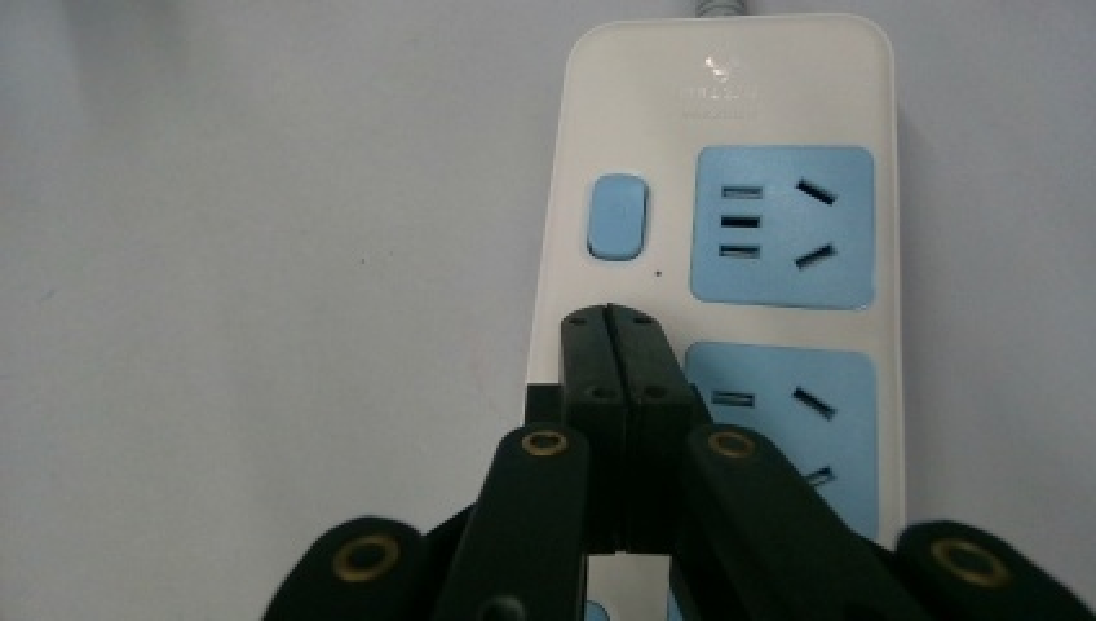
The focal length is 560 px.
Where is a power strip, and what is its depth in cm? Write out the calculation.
Position in the image: (719, 226)
Endpoints: (539, 285), (898, 278)
Size in the image = √((898 - 539)² + (285 - 278)²) = 359 px
Actual size ≈ 6.9 cm
Distance = focal length · actual size / size in the image = 560 · 6.9 / 359 = 10.8 cm
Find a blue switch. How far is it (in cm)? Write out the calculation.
Position in the image: (619, 203)
Endpoints: (616, 174), (616, 260)
Size in the image = 260 - 174 = 86 px
Actual size ≈ 1.9 cm
Distance = focal length · actual size / size in the image = 560 · 1.9 / 86 = 12.4 cm
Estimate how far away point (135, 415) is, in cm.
16.4
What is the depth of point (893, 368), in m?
0.102
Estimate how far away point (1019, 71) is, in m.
0.138
